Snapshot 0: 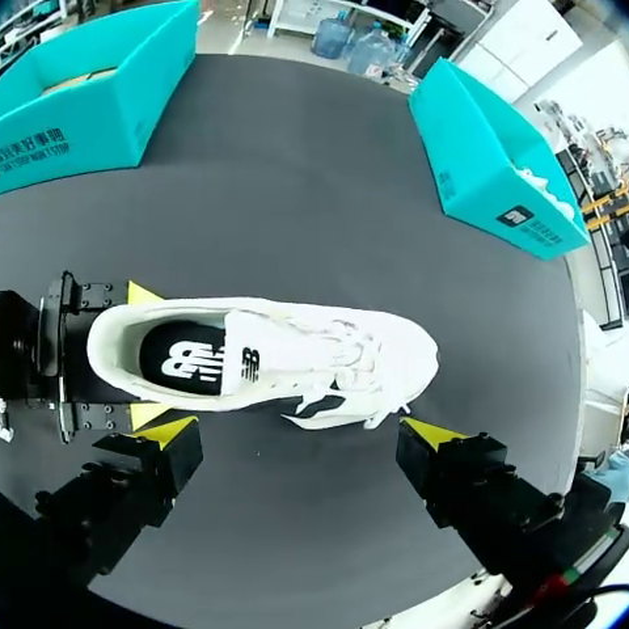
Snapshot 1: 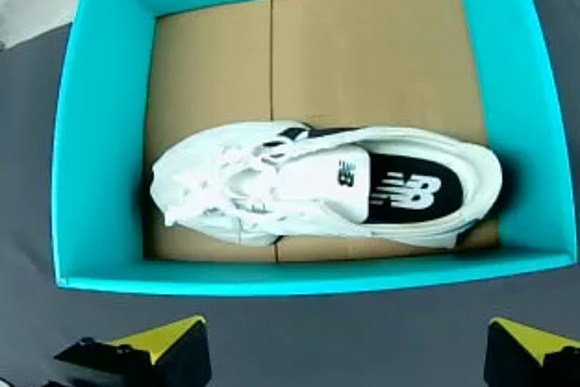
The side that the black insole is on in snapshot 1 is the right.
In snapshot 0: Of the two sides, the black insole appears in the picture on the left.
